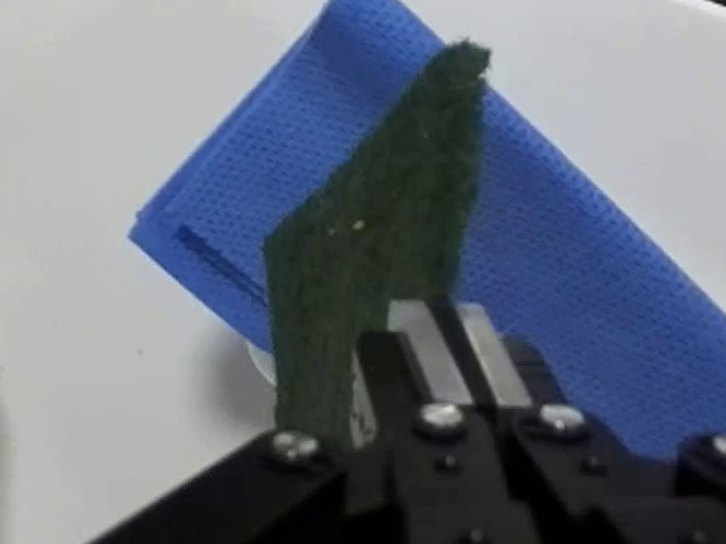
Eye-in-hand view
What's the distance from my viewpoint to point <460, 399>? 14 cm
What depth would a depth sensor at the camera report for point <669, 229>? 41 cm
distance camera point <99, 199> 47 cm
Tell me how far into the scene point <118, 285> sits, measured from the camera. 47 cm
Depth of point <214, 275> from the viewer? 39 cm
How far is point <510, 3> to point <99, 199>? 19 cm
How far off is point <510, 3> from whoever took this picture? 40 cm
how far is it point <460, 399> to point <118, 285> 35 cm
